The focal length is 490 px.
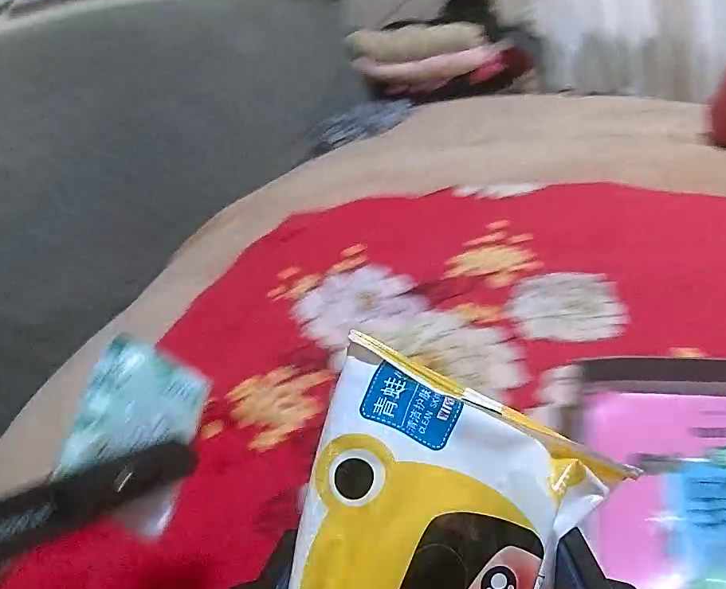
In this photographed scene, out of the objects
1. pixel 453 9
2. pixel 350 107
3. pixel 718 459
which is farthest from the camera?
pixel 453 9

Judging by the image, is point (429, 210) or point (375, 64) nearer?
point (429, 210)

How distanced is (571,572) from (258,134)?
1260mm

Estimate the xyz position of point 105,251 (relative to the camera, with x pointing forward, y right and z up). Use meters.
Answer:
(0.765, -0.441, 0.095)

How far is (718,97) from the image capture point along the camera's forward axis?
0.844 metres

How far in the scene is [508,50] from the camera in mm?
2121

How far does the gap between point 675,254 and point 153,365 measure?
0.510 meters

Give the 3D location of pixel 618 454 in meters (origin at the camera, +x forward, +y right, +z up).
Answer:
(0.260, 0.156, -0.093)

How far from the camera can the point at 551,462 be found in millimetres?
103

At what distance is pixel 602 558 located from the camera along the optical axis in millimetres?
206

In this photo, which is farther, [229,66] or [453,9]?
[453,9]

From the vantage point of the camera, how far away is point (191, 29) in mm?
1028

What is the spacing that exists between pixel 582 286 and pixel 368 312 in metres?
0.216

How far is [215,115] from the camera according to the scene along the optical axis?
1.068m

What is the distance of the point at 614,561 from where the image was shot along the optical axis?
0.201m

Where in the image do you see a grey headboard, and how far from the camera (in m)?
[46,185], 0.672 m

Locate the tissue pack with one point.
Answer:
(134, 407)

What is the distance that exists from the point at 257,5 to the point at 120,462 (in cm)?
150.0

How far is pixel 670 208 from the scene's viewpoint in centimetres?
55.1
